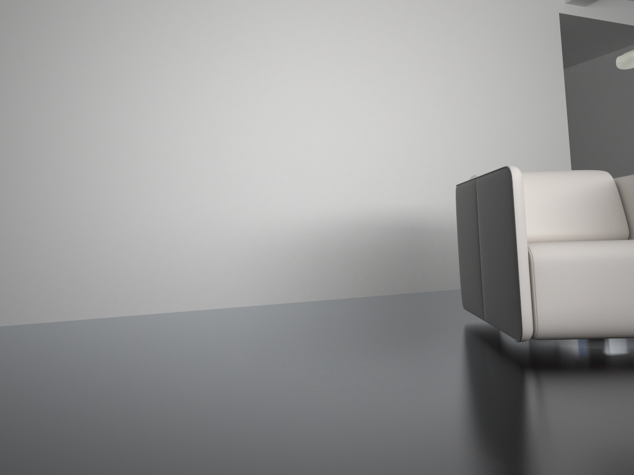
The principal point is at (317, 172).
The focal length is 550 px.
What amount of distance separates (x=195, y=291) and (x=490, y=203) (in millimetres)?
1896

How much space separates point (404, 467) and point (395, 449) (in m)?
0.08

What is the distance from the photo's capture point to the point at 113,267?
3097 millimetres

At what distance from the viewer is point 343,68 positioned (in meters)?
3.82

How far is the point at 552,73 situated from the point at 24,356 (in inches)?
168

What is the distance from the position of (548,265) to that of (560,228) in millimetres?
637

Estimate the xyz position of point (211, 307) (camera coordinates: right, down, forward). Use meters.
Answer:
(-0.64, 0.81, 3.28)

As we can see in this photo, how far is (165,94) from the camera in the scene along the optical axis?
10.9 feet

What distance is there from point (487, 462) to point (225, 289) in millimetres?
2462

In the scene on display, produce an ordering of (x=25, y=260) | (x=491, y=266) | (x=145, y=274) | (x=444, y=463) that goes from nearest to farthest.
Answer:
(x=444, y=463) → (x=491, y=266) → (x=25, y=260) → (x=145, y=274)

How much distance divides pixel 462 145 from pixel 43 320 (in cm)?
301

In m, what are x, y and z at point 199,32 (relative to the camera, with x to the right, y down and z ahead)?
(-0.75, -0.88, 3.44)

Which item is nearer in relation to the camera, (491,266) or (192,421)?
(192,421)

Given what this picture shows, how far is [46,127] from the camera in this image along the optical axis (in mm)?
3044

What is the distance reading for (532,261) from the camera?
6.13 feet

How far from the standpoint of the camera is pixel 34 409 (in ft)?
4.70

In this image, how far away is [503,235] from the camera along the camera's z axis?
197 cm

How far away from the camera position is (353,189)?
147 inches

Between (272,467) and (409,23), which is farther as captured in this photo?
(409,23)

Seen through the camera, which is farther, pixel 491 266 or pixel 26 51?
pixel 26 51

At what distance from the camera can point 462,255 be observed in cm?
261

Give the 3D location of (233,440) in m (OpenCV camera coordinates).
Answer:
(-0.18, 0.58, 1.18)

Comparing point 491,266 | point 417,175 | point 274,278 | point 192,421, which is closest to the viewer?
point 192,421
